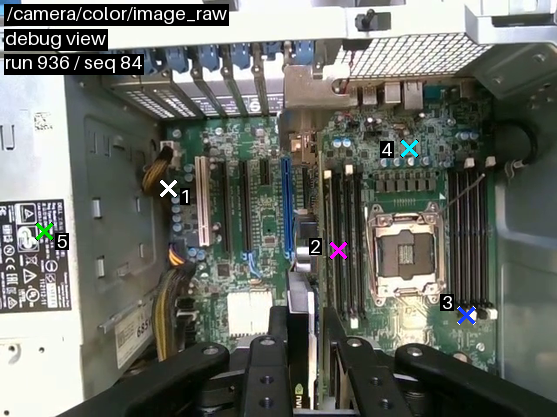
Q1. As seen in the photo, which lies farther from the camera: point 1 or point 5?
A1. point 1

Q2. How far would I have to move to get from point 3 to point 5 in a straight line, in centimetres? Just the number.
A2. 35.6

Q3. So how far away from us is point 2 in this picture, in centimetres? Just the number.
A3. 33.7

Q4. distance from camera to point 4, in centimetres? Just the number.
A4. 33.3

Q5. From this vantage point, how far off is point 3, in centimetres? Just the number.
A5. 33.2

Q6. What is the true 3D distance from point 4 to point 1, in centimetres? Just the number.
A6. 23.7

